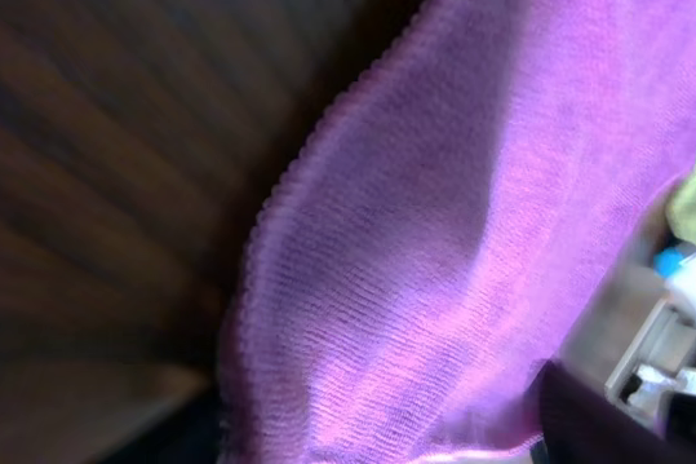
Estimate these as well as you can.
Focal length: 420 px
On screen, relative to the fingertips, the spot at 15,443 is lower.
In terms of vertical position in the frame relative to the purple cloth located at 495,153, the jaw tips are further down.
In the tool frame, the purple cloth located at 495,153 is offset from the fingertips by 3.3 cm to the right, 3.8 cm up and 5.3 cm forward.
